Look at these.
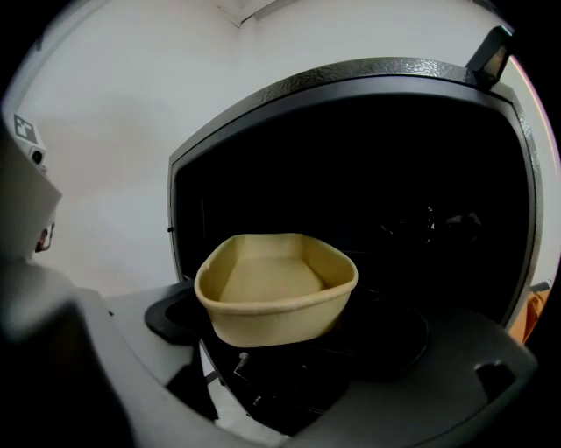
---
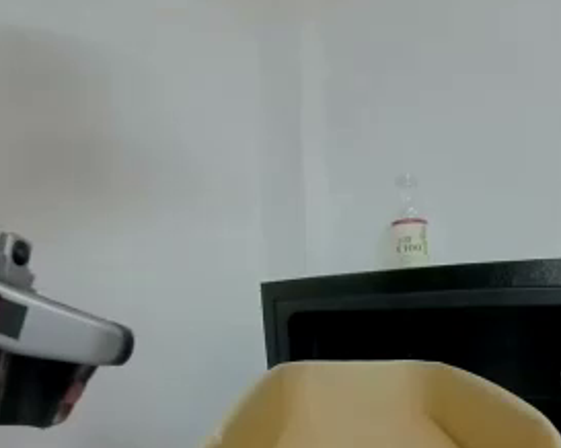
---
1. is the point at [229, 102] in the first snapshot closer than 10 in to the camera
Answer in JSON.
{"estimate": false}
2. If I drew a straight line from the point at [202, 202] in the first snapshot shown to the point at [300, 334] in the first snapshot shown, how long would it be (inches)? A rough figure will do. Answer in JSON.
{"estimate_in": 8}
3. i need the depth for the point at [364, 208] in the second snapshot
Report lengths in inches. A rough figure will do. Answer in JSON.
{"estimate_in": 27}
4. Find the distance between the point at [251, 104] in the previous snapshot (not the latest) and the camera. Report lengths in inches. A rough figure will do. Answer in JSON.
{"estimate_in": 3}
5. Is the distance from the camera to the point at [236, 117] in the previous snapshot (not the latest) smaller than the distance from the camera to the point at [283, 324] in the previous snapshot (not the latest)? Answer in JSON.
{"estimate": false}
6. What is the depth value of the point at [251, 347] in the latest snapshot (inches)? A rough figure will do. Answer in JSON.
{"estimate_in": 28}
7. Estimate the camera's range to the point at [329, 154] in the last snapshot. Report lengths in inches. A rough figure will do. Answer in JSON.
{"estimate_in": 31}
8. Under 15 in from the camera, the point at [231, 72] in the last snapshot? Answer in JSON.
{"estimate": false}
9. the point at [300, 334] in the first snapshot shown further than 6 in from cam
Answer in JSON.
{"estimate": false}
